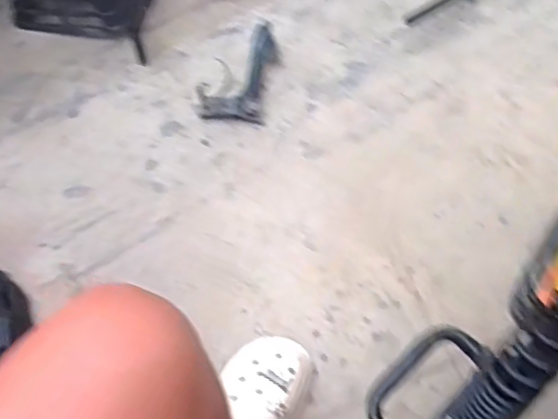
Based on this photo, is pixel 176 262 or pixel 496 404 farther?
pixel 176 262

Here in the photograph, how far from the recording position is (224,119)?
3.684 feet

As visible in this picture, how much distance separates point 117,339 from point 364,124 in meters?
0.781

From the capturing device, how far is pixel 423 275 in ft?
3.087

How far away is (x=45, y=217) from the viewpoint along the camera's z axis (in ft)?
3.346

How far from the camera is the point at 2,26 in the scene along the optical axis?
125.7cm

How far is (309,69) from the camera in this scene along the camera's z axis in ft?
3.815

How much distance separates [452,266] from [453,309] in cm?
6.7

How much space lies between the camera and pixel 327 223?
1.013m

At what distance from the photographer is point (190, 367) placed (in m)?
0.423

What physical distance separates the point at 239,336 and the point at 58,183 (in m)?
0.400

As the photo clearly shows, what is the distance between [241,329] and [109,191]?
32.9 cm

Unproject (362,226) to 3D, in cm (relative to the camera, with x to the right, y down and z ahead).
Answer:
(13.8, 2.7, 101.2)

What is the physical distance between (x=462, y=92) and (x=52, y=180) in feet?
2.389

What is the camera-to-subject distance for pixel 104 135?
43.65 inches

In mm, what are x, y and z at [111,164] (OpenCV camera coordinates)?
(-281, -78, 1074)

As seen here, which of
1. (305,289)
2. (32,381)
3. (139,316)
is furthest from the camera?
(305,289)

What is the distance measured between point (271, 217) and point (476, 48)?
0.528m

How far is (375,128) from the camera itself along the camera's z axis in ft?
3.598

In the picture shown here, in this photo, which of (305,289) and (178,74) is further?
(178,74)

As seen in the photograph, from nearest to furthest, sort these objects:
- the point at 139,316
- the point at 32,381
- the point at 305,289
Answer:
the point at 32,381 → the point at 139,316 → the point at 305,289

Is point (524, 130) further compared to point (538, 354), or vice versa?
point (524, 130)

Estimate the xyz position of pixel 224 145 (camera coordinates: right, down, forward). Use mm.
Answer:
(-94, -114, 1094)
